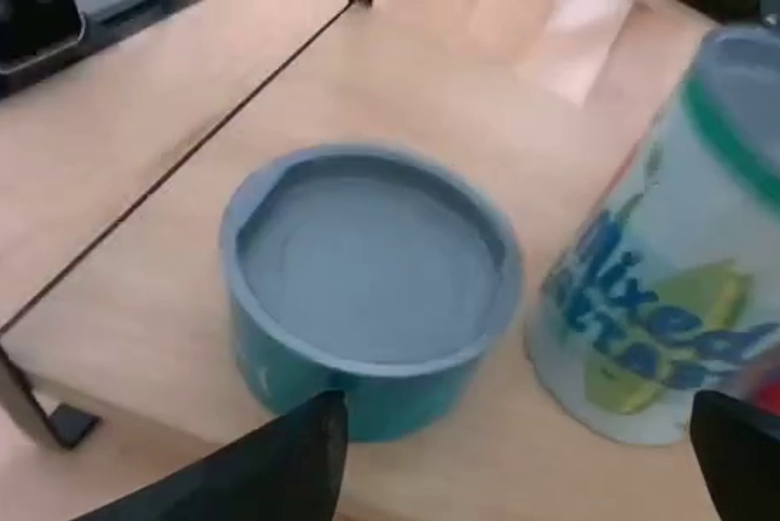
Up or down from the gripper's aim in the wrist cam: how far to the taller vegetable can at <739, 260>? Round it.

1 inch up

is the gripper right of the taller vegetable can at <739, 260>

no

